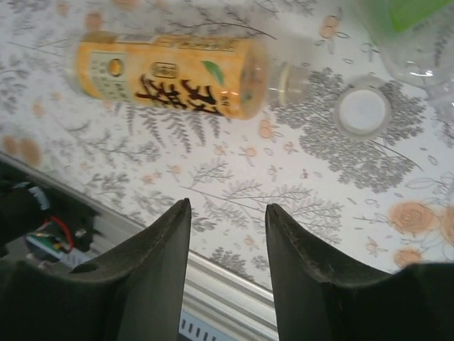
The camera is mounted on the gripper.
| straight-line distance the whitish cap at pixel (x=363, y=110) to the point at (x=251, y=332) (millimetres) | 277 |
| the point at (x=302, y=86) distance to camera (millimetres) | 266 |
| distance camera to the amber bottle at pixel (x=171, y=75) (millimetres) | 248 |
